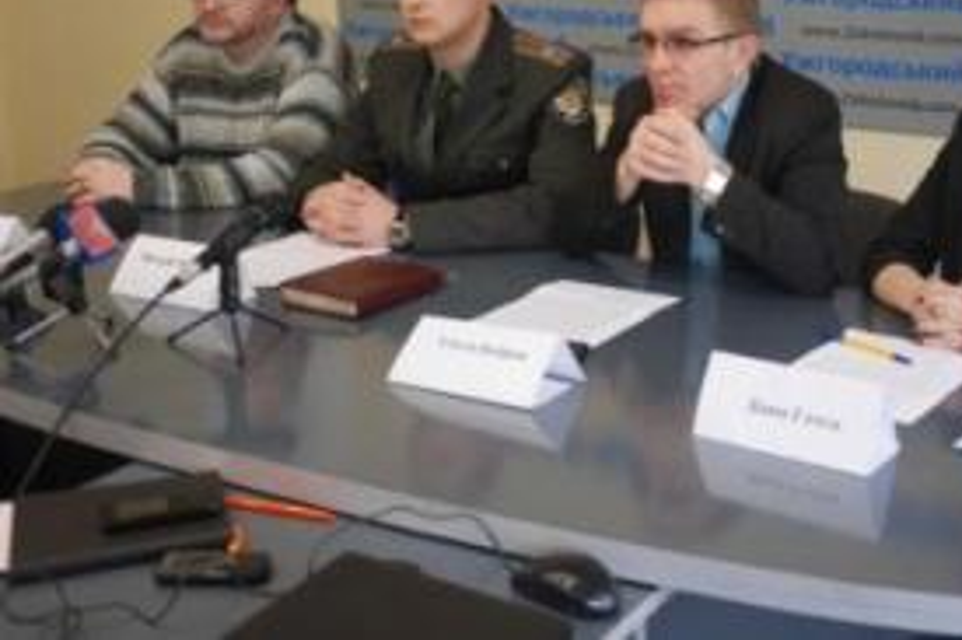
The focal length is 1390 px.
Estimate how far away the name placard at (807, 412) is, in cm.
159.3
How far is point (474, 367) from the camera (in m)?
1.766
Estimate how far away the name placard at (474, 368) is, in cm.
180.1
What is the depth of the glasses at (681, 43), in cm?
224.0
